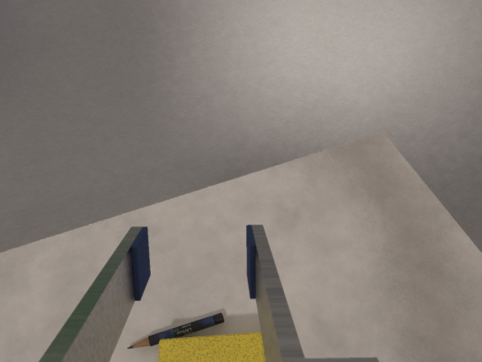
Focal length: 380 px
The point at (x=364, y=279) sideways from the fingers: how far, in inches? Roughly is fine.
7 inches right, roughly.
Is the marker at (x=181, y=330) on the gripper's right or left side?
Hmm, left.
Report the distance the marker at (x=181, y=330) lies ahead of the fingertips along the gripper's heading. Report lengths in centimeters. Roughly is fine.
Estimated 25 centimeters.
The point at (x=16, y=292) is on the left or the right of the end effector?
Confirmed: left.
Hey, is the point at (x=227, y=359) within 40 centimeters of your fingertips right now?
yes
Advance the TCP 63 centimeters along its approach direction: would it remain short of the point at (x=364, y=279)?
no
